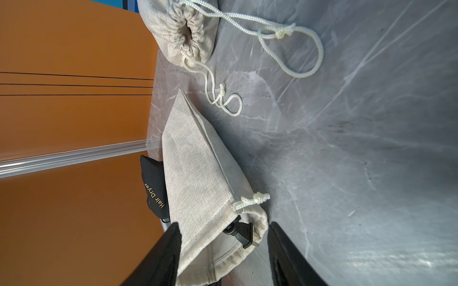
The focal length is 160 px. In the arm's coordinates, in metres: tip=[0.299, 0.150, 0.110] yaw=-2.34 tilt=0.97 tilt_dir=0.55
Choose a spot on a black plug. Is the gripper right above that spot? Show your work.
Black plug: at (244, 233)
Spot straight below the gripper: (311, 181)
Offset right in the picture ~ -0.058 m
Offset up in the picture ~ -0.087 m
Picture right, in the arm's axes = (cos(yaw), sin(yaw)) = (cos(-2.34), sin(-2.34)) = (-0.696, -0.718)
Picture up, in the arm's axes = (-sin(yaw), cos(yaw)) = (0.718, -0.696)
Move = offset right * picture right + offset up * picture up = -0.058 * (-0.696, -0.718) + (-0.087) * (0.718, -0.696) = (-0.022, 0.102) m
New position = tip + move = (0.299, 0.150) + (-0.022, 0.102) = (0.277, 0.252) m
Distance to move = sqrt((-0.022)**2 + 0.102**2) = 0.104 m
Lined up (within 0.02 m)? 0.104 >= 0.02, so no
